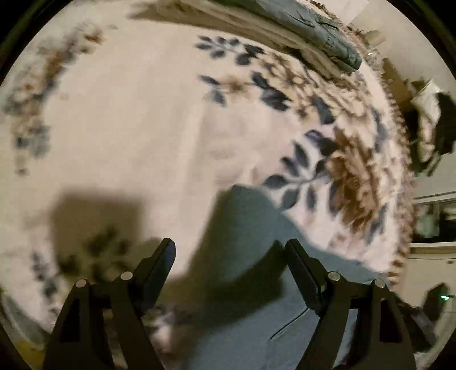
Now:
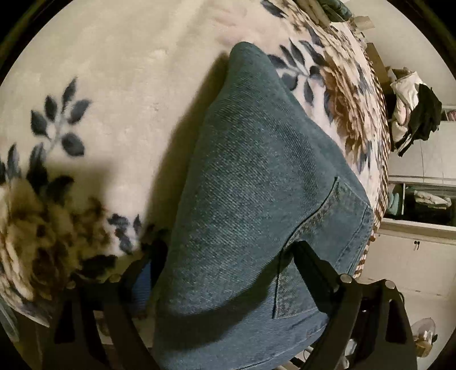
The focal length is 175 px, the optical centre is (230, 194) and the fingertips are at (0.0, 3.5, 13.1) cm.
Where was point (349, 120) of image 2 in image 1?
[358, 201]
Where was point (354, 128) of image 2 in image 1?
[365, 204]
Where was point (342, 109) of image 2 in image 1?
[351, 194]
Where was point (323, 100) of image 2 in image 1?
[327, 198]
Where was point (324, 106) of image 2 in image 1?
[328, 204]
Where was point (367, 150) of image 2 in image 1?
[380, 217]
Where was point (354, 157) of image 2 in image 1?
[362, 234]
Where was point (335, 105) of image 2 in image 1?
[343, 193]
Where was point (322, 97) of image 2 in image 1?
[327, 194]
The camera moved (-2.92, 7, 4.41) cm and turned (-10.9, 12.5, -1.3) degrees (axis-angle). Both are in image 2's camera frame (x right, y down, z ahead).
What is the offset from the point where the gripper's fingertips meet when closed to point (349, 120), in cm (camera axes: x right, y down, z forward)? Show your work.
Match in image 1: (358, 201)
Lens distortion: too large to triangulate
Depth by eye ≈ 17.6 cm
Right of the camera ≈ 15.7 cm
Down from the camera ≈ -9.8 cm
From the fingertips = (right, down, depth) - fingertips = (15.7, -9.8, 17.6) - (0.0, 3.5, 13.1) = (15.7, -13.3, 4.5) cm
Between the fingers? no
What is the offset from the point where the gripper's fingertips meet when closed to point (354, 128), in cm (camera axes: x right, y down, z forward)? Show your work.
Match in image 1: (365, 204)
Lens distortion: too large to triangulate
Depth by eye ≈ 18.6 cm
Right of the camera ≈ 17.4 cm
Down from the camera ≈ -9.2 cm
From the fingertips = (right, down, depth) - fingertips = (17.4, -9.2, 18.6) - (0.0, 3.5, 13.1) = (17.4, -12.7, 5.5) cm
Between the fingers? no
